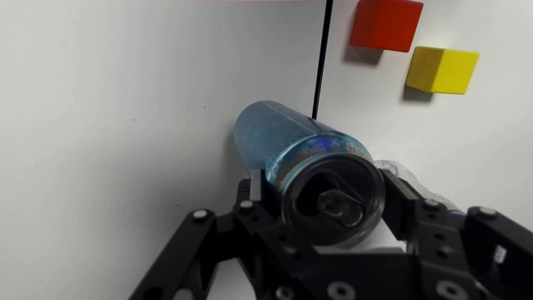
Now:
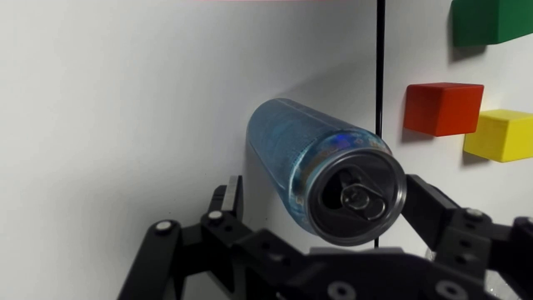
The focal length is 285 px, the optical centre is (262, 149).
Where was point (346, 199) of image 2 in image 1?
moved
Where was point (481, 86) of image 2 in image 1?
[420, 4]
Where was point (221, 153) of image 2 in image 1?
[166, 27]
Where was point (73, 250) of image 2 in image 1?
[15, 91]
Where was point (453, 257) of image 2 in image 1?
on the gripper
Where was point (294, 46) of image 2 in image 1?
out of view
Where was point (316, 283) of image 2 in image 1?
on the gripper
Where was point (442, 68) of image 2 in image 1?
out of view
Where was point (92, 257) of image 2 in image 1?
[34, 103]
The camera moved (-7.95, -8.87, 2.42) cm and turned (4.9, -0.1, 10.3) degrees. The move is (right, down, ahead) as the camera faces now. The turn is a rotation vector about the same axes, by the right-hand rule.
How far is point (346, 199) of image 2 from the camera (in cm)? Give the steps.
In image 1: it moved, so can't triangulate
Depth by eye ≈ 14.3 cm
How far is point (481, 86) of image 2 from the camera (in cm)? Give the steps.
In image 1: (420, 4)
Lens distortion: small
With the camera's turn undone = (420, 4) rotated by (-4.9, 0.1, -10.3) degrees = (389, 9)
Disparity in x = 389 − 481 = -92 px
Pixels from centre = 389 − 262 = 127 px
Depth = (focal length × move right − pixels from centre × move ahead) / disparity = (285 × (-7.95) − 127 × 2.42) / (-92) = (-2265.75 − 307.34) / (-92) = -2573.09 / (-92) = 28.0 cm
